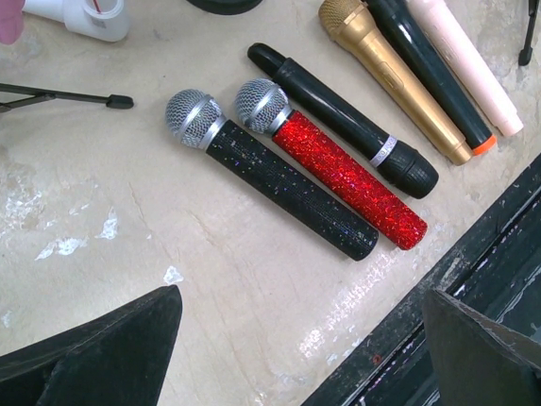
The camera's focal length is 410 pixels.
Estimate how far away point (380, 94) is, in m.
0.463
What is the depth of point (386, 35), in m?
0.448
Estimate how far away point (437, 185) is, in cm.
47.9
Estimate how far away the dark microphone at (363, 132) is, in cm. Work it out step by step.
Physical size ~ 22.9 cm
Edges: (260, 44), (430, 190)
Size in pixels = sqrt((430 - 260)**2 + (190 - 44)**2) = 224 px
Distance = focal length * physical size / size in pixels = 410 * 22.9 / 224 = 41.9 cm
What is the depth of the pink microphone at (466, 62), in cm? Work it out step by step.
Physical size ~ 3.4 cm
Edges: (454, 71), (479, 54)
Size in pixels = sqrt((479 - 454)**2 + (71 - 54)**2) = 30 px
Distance = focal length * physical size / size in pixels = 410 * 3.4 / 30 = 46.5 cm
